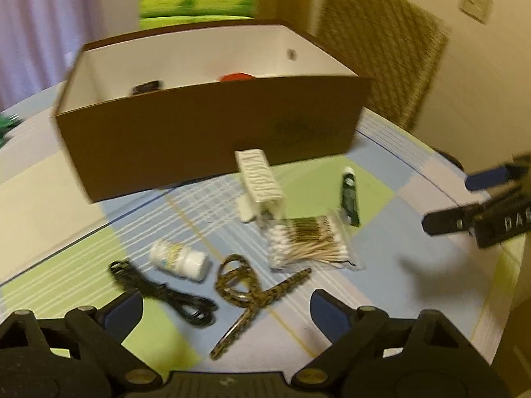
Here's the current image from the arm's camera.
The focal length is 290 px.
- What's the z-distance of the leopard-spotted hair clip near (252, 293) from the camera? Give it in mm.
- 232 millimeters
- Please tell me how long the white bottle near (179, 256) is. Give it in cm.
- 5.2 centimeters
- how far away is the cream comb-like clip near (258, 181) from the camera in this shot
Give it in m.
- 0.263 meters
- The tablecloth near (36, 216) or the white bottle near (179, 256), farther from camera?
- The tablecloth
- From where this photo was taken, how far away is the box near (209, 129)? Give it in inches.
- 10.7 inches
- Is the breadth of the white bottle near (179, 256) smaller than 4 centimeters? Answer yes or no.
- Yes
